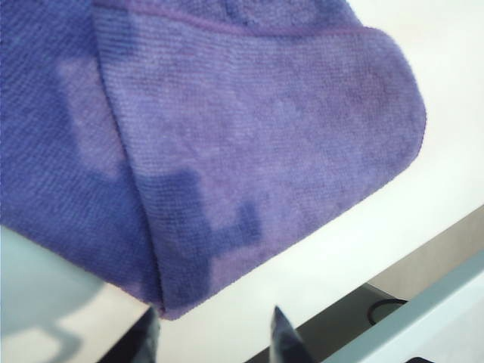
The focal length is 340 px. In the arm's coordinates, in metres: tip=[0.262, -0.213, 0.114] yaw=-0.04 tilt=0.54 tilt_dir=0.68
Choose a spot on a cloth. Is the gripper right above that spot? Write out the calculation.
Cloth: at (226, 152)
Where the gripper would land: (169, 248)
Error right in the image ≈ 0.027 m
Error up in the image ≈ 0.041 m
Image right, in the arm's axes = (cos(yaw), sin(yaw)) = (cos(-0.04), sin(-0.04)) = (0.999, -0.040)
Image up, in the arm's axes = (-sin(yaw), cos(yaw)) = (0.040, 0.999)
Move = error right * image right + error up * image up = 0.027 * (0.999, -0.040) + 0.041 * (0.040, 0.999) = (0.029, 0.040) m
New position = tip + move = (0.262, -0.213) + (0.029, 0.040) = (0.291, -0.173) m
Length of the move = sqrt(0.029^2 + 0.040^2) = 0.049 m
Lined up (within 0.02 m)? 0.049 >= 0.02, so no
